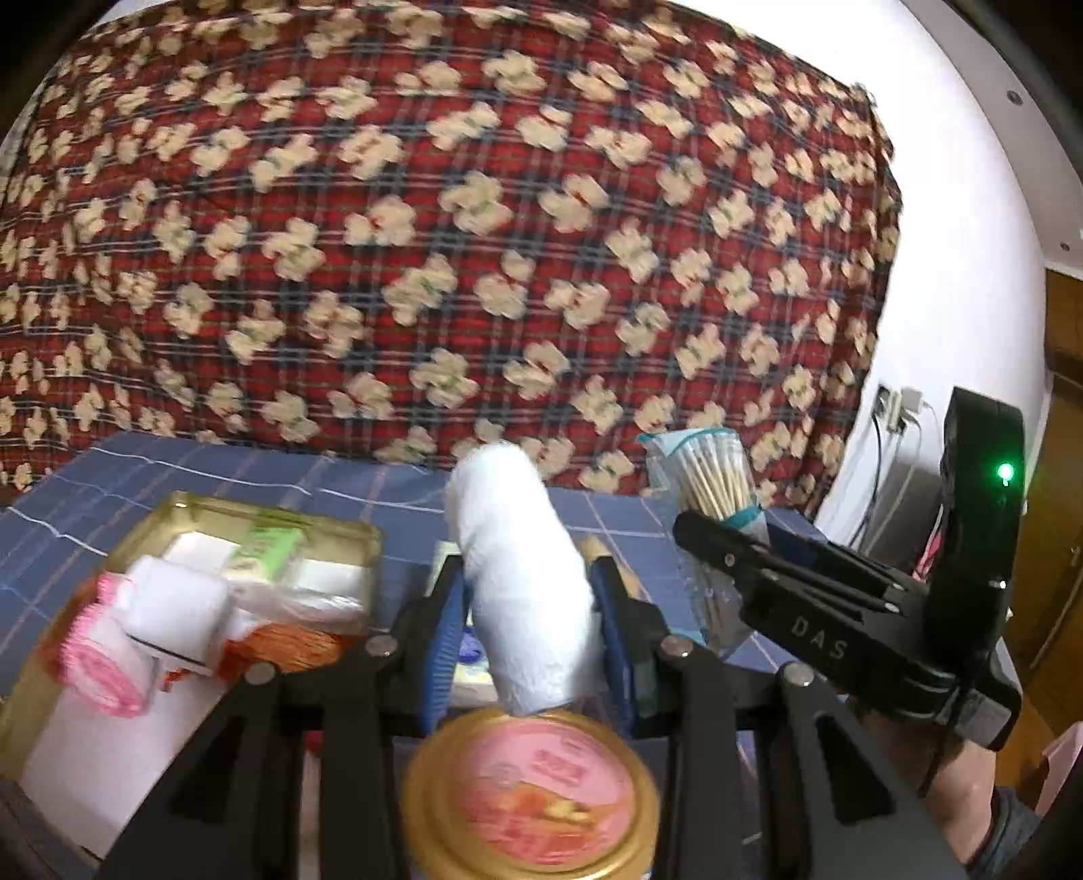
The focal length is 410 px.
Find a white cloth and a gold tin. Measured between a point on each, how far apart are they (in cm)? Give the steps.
White cloth: at (535, 625), depth ≈ 9.0 cm
Gold tin: at (491, 786), depth ≈ 12.7 cm
Difference in the image plane ≈ 9.3 cm
Depth difference = 12.7 - 9.0 = 3.7 cm
Total distance = sqrt(difference in the image plane^2 + depth difference^2) = sqrt(9.3^2 + 3.7^2) = 10.0 cm
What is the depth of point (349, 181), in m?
0.337
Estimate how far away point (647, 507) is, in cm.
56.2
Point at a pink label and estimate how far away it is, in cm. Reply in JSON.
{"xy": [547, 795], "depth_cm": 12.7}
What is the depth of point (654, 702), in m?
0.065
